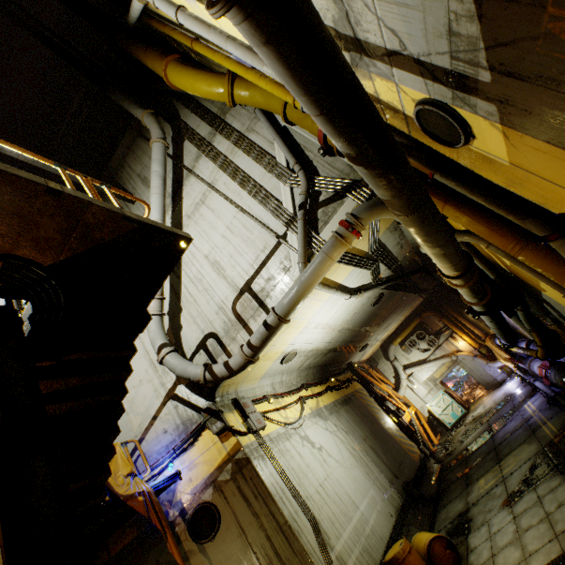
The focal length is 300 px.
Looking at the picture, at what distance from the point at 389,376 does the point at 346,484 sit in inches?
586

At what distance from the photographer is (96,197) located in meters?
5.19

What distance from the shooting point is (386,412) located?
17314mm

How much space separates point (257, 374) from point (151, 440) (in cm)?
375

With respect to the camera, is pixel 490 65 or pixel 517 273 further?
pixel 517 273

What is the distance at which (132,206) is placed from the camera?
1308 cm

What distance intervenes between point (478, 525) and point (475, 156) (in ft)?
31.3

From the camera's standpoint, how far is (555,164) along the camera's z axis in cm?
304

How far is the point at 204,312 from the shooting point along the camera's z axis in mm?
9925

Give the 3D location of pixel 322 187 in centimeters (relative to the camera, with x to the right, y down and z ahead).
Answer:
(110, -258, 816)

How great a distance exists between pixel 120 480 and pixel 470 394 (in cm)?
2497

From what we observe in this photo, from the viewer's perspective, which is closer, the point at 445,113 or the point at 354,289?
the point at 445,113

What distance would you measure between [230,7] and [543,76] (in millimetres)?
2396

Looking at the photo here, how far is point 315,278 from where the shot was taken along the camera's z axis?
24.5ft

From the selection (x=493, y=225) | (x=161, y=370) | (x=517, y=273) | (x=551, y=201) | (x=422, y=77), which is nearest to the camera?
(x=422, y=77)

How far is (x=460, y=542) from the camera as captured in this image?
315 inches

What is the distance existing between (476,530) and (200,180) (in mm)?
13354

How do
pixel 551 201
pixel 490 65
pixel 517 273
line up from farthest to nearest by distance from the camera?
pixel 517 273, pixel 551 201, pixel 490 65

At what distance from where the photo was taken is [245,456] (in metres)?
8.38

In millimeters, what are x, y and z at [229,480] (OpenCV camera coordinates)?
(-1439, 5330, 8093)

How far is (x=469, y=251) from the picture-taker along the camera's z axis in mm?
7008

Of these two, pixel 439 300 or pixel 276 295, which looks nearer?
pixel 276 295

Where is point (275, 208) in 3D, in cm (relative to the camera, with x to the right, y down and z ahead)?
(-22, -224, 907)
